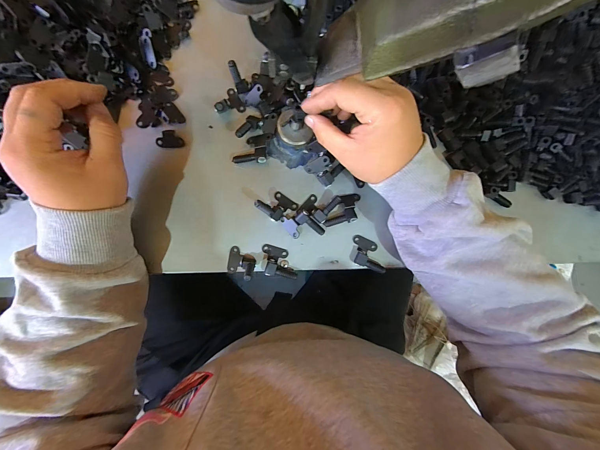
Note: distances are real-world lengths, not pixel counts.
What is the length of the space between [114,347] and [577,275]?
5.607ft

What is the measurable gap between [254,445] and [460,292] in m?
0.221

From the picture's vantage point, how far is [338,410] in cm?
20.1

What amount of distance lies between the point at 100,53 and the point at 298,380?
14.66 inches

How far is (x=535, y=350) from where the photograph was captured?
0.219 metres

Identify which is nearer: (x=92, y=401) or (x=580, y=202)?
(x=92, y=401)

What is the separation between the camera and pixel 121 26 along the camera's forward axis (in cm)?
26.6

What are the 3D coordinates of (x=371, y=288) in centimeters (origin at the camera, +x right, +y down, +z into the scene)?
(13.0, 11.5, 47.2)

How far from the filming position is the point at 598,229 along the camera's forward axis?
32.1 centimetres

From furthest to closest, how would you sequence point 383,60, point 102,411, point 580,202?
point 580,202, point 102,411, point 383,60

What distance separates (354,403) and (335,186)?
0.675 ft

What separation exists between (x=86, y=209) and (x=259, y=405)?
0.217m

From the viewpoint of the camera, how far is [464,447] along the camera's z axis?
0.181 meters

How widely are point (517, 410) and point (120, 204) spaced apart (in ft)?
1.212

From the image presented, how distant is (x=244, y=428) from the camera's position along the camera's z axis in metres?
0.211

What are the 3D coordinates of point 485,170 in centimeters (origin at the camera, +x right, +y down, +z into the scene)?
(21.3, -6.2, 29.8)

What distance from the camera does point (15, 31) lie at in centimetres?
24.3

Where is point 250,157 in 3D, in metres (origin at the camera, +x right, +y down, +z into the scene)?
(-0.053, -0.072, 0.279)

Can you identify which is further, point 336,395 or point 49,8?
point 49,8

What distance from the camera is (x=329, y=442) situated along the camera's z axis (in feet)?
0.626

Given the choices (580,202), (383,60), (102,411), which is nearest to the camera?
(383,60)

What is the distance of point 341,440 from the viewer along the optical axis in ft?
0.613

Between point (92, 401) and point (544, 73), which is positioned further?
point (544, 73)
